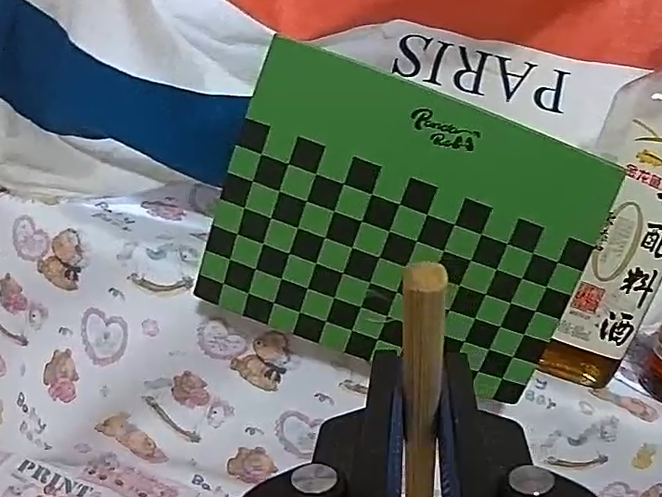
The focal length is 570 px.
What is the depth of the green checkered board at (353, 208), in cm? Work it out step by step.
Real size ≈ 17.2 cm
Edges: (229, 164), (573, 288)
Apparent size = √((573 - 229)² + (288 - 164)²) = 366 px
Depth = focal length × real size / apparent size = 570 × 17.2 / 366 = 26.8 cm
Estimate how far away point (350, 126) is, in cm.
24.6
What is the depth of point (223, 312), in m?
0.285
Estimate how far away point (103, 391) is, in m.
0.286
